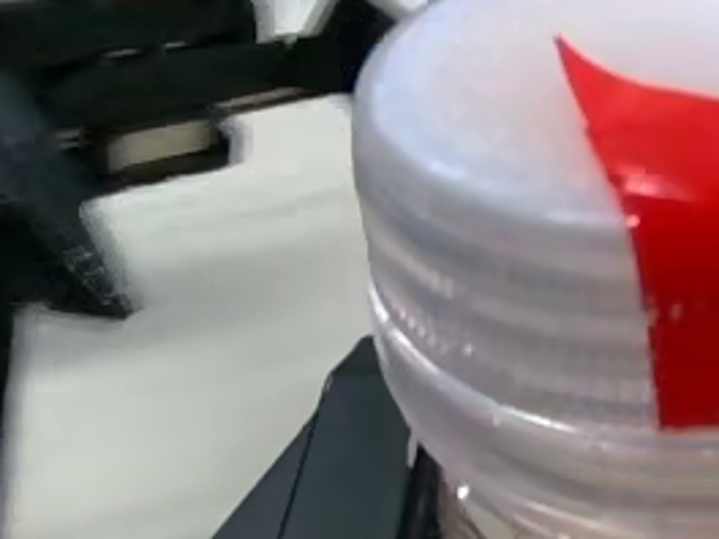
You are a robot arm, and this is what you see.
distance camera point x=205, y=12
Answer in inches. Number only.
8.1
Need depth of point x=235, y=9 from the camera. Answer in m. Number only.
0.209
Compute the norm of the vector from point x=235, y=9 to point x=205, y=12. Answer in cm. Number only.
0.6
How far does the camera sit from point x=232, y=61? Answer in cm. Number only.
21.3
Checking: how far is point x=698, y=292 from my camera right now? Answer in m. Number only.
0.050
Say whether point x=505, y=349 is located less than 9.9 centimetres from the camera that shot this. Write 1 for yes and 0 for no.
1
